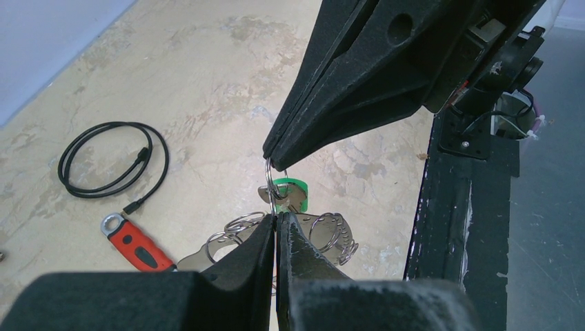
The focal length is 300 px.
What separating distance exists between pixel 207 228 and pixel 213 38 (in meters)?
0.412

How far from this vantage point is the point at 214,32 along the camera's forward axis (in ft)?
2.051

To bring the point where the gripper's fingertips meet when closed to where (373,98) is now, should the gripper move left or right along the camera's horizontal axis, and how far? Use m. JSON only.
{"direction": "right", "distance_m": 0.040}

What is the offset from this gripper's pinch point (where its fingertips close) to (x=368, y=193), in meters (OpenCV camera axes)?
(0.108, 0.012, 0.272)

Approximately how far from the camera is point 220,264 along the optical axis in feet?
0.271

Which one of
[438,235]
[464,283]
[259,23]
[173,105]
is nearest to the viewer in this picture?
[464,283]

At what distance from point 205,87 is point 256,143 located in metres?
0.165

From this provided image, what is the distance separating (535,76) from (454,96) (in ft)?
1.692

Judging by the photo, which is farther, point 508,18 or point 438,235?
point 438,235

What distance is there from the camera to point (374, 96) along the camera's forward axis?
0.125 metres

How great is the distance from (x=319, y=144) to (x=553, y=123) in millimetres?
499

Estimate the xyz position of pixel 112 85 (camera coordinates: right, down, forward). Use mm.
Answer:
(-352, -157, 560)

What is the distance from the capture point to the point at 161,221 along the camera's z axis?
415 mm

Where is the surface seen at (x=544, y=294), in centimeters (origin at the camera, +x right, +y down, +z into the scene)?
(28.5, 14.5, 33.8)

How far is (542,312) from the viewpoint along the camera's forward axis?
32.9 cm

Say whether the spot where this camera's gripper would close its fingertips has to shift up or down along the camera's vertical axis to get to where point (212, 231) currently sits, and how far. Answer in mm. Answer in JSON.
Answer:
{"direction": "down", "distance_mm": 62}

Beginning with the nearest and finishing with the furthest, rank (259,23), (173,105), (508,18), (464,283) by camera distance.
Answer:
(508,18)
(464,283)
(173,105)
(259,23)

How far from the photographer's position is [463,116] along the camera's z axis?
17.65 inches

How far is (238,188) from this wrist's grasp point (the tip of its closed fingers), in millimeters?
296

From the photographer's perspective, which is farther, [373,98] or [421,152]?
[421,152]

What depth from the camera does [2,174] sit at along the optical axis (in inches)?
18.53

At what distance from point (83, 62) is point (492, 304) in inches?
31.71

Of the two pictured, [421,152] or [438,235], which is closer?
[438,235]

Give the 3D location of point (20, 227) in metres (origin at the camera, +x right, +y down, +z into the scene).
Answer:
(-0.399, 0.085, 0.423)

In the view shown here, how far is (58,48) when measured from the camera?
0.603 meters

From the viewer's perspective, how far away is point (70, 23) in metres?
0.612

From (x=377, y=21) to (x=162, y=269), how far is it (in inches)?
14.71
